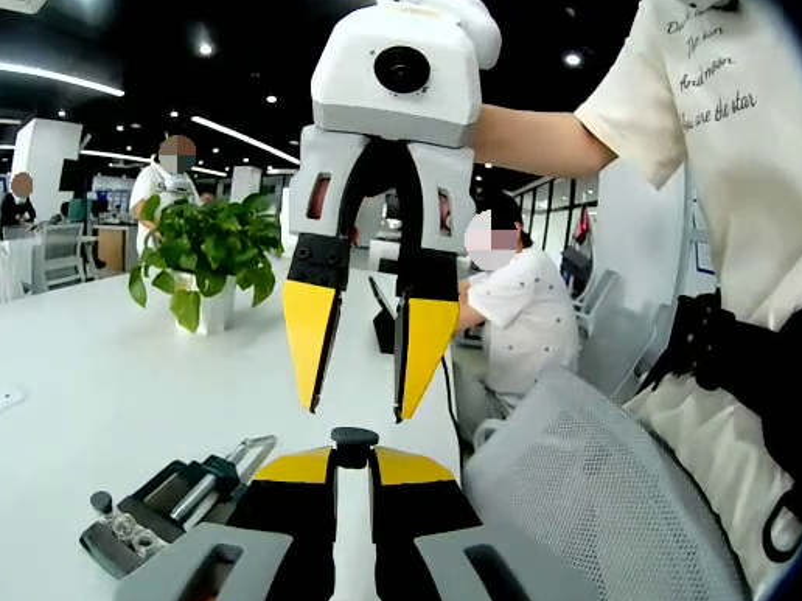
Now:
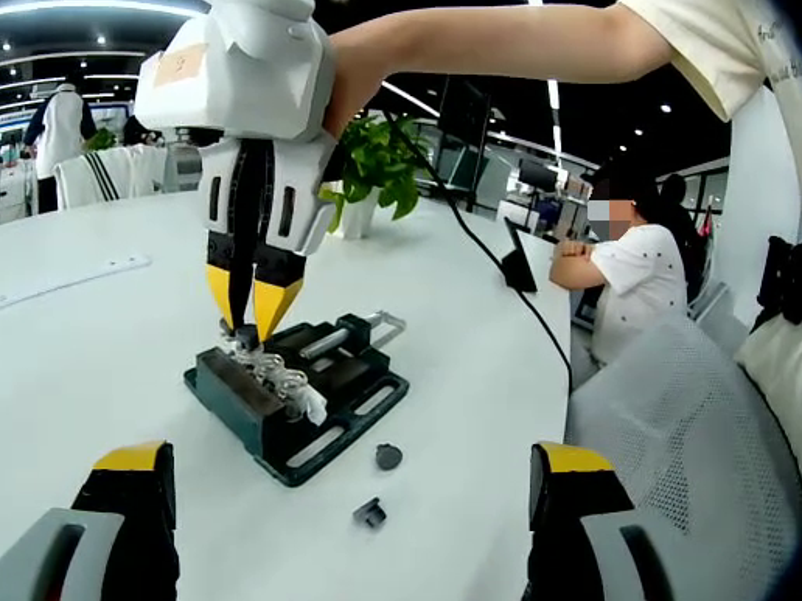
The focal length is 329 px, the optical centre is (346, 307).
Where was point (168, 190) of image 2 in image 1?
[38, 290]
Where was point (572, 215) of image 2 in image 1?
hidden
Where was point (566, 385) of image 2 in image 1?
[457, 453]
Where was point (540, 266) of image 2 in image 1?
hidden
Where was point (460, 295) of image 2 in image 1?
[331, 380]
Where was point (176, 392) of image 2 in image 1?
[77, 559]
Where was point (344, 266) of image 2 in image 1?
[208, 372]
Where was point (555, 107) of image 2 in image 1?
hidden
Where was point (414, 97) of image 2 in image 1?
[276, 150]
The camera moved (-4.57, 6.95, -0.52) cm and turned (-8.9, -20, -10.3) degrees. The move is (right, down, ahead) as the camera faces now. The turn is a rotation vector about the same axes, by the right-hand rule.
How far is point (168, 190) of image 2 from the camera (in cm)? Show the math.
Same point in image 1: (38, 290)
Lens distortion: too large to triangulate
Estimated depth: about 103.8 cm
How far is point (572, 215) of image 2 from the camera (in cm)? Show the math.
Same point in image 1: hidden, so can't triangulate
Estimated depth: about 400.7 cm
